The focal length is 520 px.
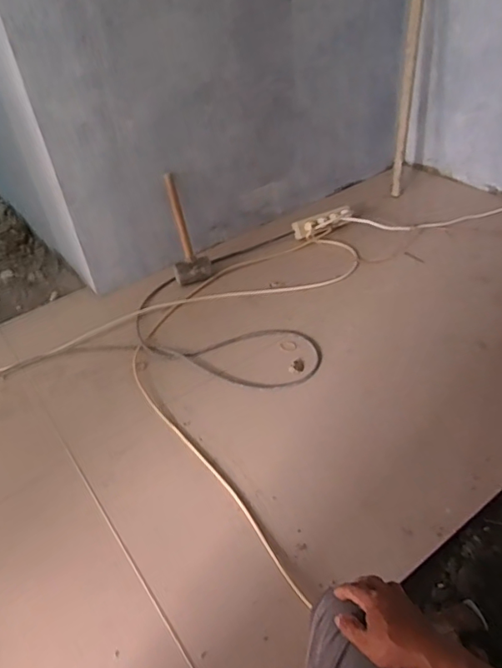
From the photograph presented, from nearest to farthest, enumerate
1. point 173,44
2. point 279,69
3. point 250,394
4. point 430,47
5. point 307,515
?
1. point 307,515
2. point 250,394
3. point 173,44
4. point 279,69
5. point 430,47

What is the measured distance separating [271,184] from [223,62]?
1.369 ft

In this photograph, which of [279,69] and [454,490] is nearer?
[454,490]

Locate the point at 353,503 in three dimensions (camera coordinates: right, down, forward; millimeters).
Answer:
(183, 305, 932)

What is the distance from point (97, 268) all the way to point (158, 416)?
54.3 centimetres

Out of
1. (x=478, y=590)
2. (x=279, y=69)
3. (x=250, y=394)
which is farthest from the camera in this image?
(x=279, y=69)

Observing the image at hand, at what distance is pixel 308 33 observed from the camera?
148.1 centimetres

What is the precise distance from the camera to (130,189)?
4.619 feet

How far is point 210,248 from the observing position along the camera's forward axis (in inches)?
64.10

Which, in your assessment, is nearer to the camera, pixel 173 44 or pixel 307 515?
pixel 307 515

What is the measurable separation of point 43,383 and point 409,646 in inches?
38.54

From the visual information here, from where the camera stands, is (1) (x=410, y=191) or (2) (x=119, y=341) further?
(1) (x=410, y=191)

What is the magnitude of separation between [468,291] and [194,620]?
110.5 cm

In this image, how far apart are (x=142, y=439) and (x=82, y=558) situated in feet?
0.835

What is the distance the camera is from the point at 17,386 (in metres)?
1.243

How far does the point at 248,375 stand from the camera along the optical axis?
122.2 centimetres

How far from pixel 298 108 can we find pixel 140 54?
562 millimetres

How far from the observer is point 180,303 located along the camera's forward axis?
4.743 ft

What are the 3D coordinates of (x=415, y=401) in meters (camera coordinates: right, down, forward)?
(0.344, 0.140, 1.084)

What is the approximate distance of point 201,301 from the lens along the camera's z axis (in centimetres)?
145.2

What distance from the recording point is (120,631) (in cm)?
80.2

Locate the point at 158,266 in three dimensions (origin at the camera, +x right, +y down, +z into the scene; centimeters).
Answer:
(-27.6, -19.9, 154.0)

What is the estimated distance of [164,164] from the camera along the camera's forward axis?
55.57 inches
